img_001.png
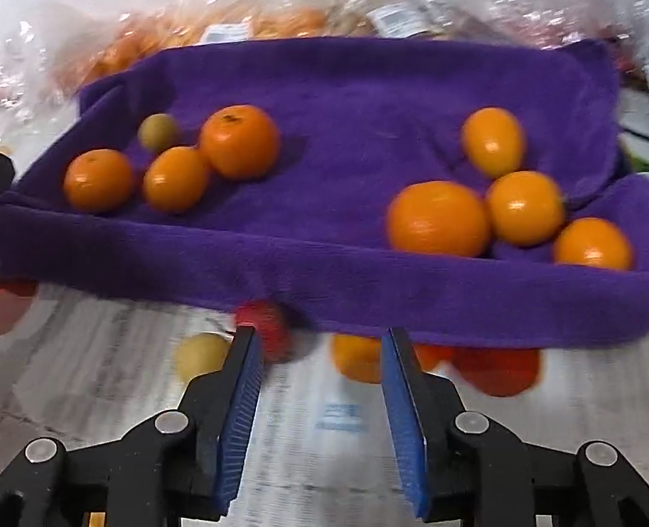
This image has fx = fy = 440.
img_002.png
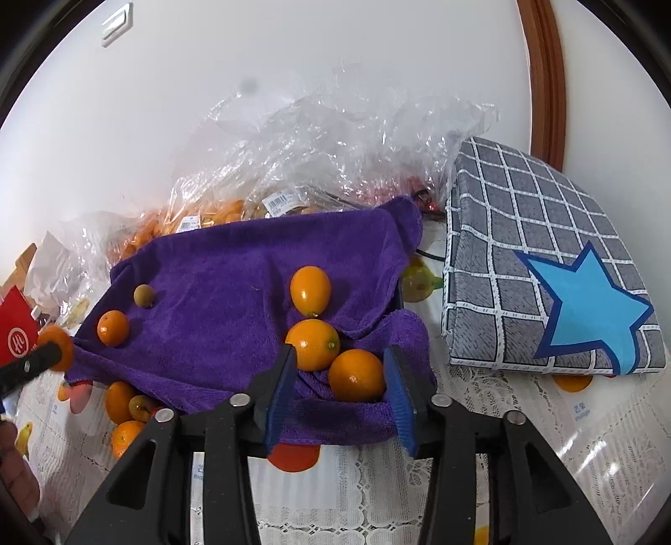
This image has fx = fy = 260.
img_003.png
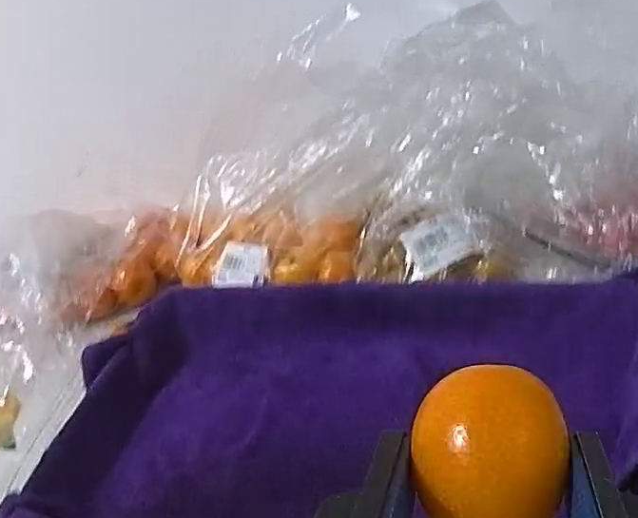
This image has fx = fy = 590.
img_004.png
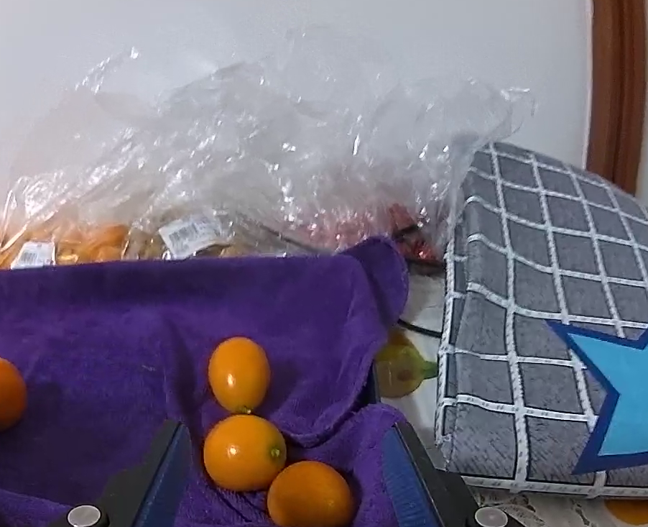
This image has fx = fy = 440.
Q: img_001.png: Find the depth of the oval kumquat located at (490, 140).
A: Roughly 201 mm.
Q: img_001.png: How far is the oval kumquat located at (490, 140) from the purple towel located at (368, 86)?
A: Roughly 123 mm.
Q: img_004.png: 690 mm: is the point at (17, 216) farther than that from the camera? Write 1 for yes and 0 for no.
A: 0
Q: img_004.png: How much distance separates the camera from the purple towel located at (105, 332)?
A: Roughly 277 mm.
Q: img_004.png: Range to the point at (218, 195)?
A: Roughly 360 mm.
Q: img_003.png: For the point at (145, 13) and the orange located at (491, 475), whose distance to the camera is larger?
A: The point at (145, 13).
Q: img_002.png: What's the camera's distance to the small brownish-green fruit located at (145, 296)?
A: Roughly 228 mm.
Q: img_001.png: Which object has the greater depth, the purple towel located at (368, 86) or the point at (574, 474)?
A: The purple towel located at (368, 86).
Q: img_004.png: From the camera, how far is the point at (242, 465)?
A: Roughly 159 mm.
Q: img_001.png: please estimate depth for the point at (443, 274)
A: Roughly 141 mm.
